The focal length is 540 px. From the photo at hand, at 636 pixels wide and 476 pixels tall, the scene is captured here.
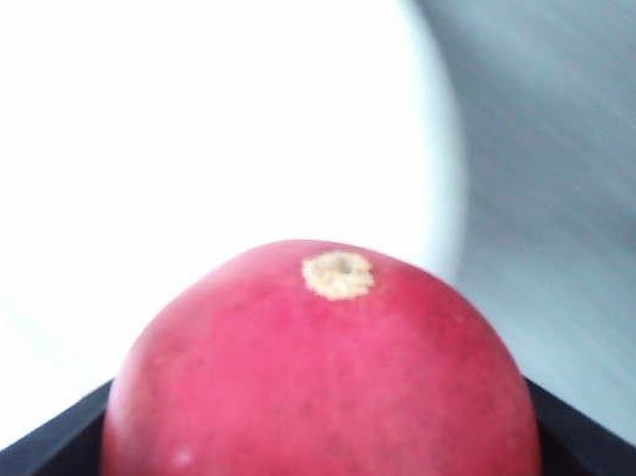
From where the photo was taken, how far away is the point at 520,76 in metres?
0.167

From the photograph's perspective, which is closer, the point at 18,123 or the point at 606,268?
the point at 606,268

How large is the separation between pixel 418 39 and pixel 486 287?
0.273ft

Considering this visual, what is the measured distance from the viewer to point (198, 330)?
0.246ft

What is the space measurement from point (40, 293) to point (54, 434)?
16.3 centimetres

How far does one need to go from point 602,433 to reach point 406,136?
0.110 meters

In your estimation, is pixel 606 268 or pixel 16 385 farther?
pixel 16 385

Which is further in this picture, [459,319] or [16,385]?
[16,385]

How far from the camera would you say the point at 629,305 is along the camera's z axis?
0.173 meters

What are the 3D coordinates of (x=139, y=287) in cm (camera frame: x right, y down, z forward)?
(-7.1, 2.0, 21.6)

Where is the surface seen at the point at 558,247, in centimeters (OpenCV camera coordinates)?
(7.6, 0.3, 17.5)

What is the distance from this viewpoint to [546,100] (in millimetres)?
166

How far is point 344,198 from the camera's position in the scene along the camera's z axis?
0.186 meters

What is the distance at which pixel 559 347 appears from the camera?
0.181 meters

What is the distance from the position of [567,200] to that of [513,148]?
2.3 cm

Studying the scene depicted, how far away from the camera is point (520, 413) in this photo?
0.076 meters

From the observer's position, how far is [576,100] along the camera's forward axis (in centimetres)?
16.4
